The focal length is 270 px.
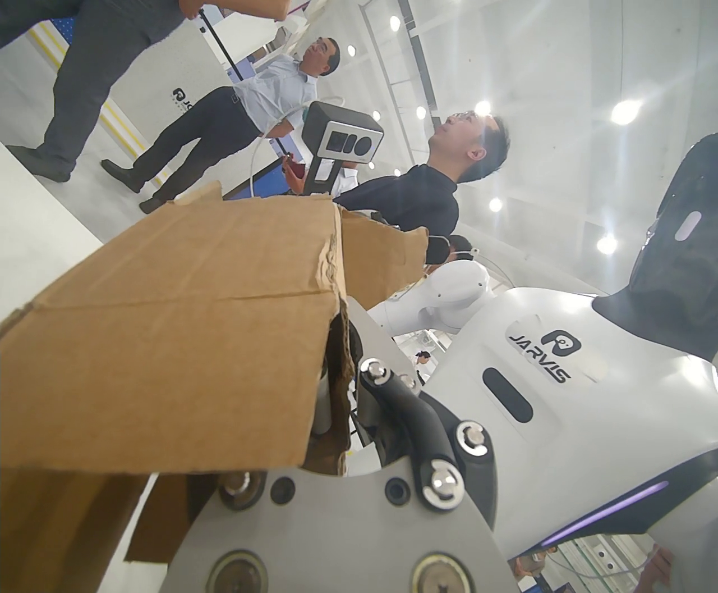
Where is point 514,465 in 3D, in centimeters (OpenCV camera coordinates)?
(17.3, 16.5, 26.0)

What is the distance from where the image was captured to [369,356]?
0.097 meters

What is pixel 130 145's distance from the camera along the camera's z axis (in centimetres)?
223.8

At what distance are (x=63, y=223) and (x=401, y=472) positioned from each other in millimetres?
642

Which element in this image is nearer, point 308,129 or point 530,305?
point 308,129

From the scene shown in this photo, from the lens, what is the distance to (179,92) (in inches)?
86.06

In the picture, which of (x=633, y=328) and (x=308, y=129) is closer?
(x=308, y=129)

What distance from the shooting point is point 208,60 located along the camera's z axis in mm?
2119

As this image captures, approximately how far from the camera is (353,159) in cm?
23.9

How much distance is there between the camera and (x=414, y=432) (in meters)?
0.070

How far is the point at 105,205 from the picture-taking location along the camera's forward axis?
5.150 ft

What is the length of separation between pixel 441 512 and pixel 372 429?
3.8 cm

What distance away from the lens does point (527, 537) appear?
0.257 m

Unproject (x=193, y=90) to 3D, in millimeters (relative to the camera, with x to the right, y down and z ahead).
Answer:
(-1296, -1825, 2199)

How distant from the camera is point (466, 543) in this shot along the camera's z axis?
0.159 ft

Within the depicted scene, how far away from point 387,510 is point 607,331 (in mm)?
350

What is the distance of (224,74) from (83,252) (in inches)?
103.41

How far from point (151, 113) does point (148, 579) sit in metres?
3.143

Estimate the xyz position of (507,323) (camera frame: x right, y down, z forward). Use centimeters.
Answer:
(20.1, 2.6, 32.3)

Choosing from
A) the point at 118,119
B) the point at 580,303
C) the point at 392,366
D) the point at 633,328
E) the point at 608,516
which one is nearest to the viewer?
the point at 392,366

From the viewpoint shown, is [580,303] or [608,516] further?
[580,303]

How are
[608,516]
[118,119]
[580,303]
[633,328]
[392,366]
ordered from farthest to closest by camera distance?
1. [118,119]
2. [580,303]
3. [633,328]
4. [608,516]
5. [392,366]

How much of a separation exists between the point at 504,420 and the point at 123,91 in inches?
131.27
